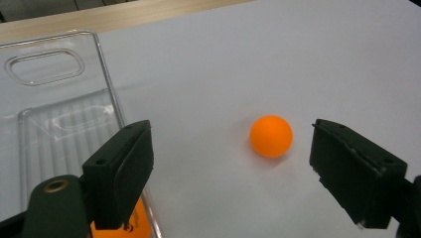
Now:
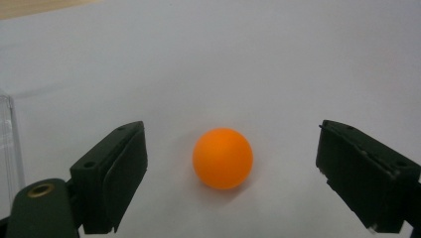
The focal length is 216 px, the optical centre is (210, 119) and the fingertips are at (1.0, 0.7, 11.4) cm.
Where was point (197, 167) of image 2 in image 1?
[253, 140]
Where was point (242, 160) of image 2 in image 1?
[284, 138]
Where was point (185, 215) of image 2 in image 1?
[242, 174]
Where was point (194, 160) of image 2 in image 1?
[250, 136]
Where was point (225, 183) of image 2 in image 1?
[272, 154]
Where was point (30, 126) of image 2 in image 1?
[129, 110]
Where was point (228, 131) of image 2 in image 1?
[275, 117]
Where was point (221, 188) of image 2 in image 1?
[269, 157]
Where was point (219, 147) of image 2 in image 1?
[267, 129]
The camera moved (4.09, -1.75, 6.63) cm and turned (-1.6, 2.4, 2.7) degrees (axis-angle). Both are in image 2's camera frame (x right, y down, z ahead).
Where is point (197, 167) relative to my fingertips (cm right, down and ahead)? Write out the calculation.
Match in image 1: (253, 140)
Lens distortion: small
With the camera's turn undone = (253, 140) rotated by (1.6, -2.4, -2.7) degrees = (244, 132)
Shift in x = 244 - 197 = 47 px
Pixels from centre = 244 - 210 = 34 px
Depth = (focal length * move right - pixels from centre * move ahead) / shift = (216 * 4.09 - 34 * 6.63) / 47 = (883.44 - 225.42) / 47 = 658.02 / 47 = 14.0 cm
Right of the camera = (x - centre x) * depth / focal length = (197 - 210) * 14.0 / 216 = -0.8 cm
Down from the camera = (y - centre y) * depth / focal length = (167 - 119) * 14.0 / 216 = 3.1 cm
From the fingertips = (right, down, depth) - fingertips = (-0.8, 3.1, 14.0) - (1.0, 0.7, 11.4) = (-1.8, 2.4, 2.6) cm
Is that point where the fingertips would close? no
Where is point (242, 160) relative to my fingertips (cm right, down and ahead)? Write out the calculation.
Match in image 1: (284, 138)
Lens distortion: small
With the camera's turn undone = (284, 138) rotated by (1.6, -2.4, -2.7) degrees = (275, 128)
Shift in x = 275 - 242 = 33 px
Pixels from centre = 275 - 210 = 65 px
Depth = (focal length * move right - pixels from centre * move ahead) / shift = (216 * 4.09 - 65 * 6.63) / 33 = (883.44 - 430.95) / 33 = 452.49 / 33 = 13.7 cm
Right of the camera = (x - centre x) * depth / focal length = (242 - 210) * 13.7 / 216 = 2.0 cm
Down from the camera = (y - centre y) * depth / focal length = (160 - 119) * 13.7 / 216 = 2.6 cm
From the fingertips = (right, down, depth) - fingertips = (2.0, 2.6, 13.7) - (1.0, 0.7, 11.4) = (1.0, 1.9, 2.3) cm
Is that point where the fingertips would close? no
